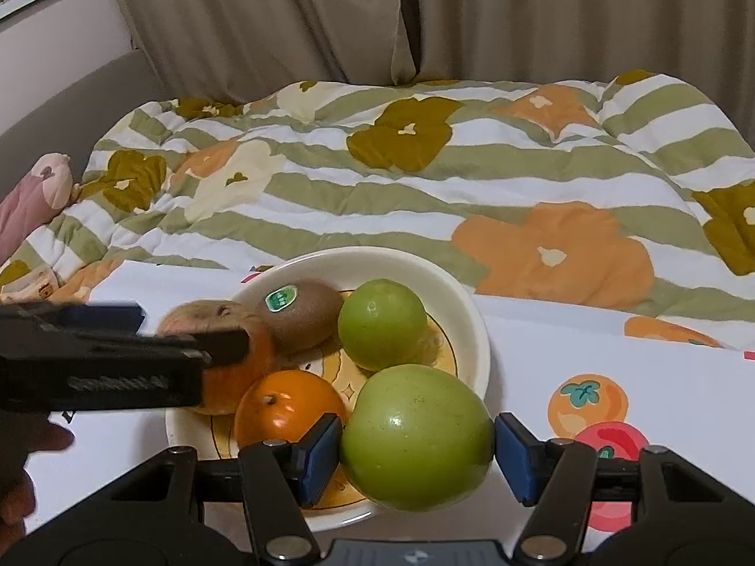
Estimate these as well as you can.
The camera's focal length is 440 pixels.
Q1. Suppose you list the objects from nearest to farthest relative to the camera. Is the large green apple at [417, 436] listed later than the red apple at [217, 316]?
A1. no

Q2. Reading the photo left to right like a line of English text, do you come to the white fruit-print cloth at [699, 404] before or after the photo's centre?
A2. after

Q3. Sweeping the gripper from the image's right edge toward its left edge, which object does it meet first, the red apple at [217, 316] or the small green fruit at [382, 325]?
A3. the small green fruit

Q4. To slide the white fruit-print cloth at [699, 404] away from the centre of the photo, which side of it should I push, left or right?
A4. left

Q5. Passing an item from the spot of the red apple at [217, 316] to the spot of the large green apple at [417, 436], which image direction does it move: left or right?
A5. right

